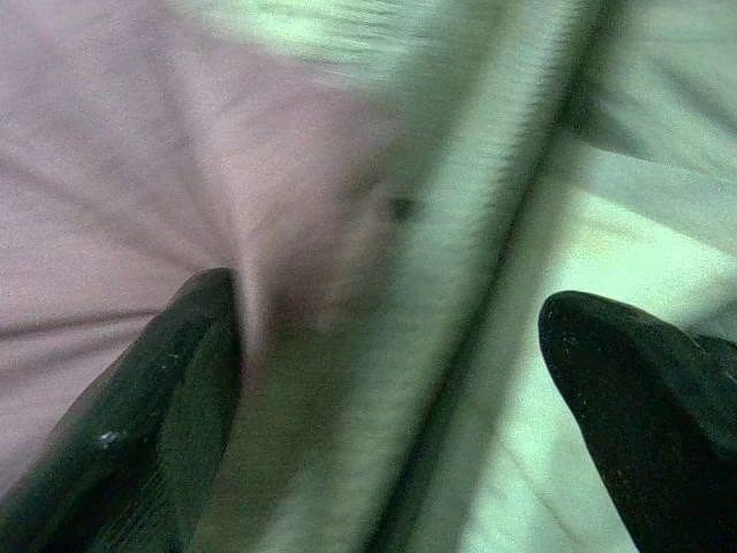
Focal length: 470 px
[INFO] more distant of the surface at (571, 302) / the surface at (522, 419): The surface at (522, 419).
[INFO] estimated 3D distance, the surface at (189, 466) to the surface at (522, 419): 51 centimetres.
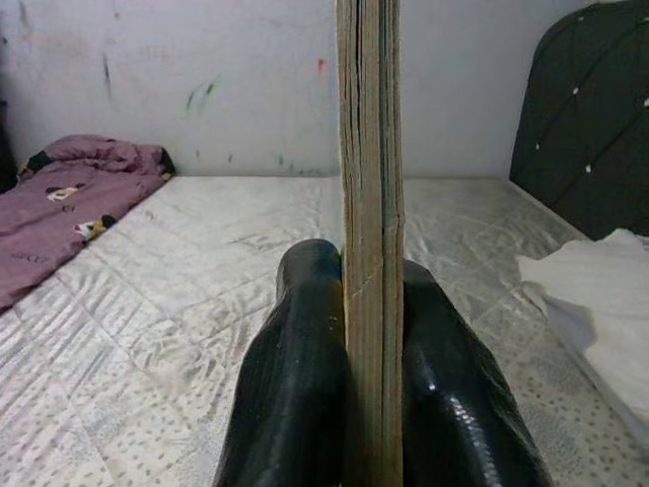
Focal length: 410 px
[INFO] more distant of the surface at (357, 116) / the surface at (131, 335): The surface at (131, 335).
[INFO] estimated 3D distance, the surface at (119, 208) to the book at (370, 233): 129 centimetres.
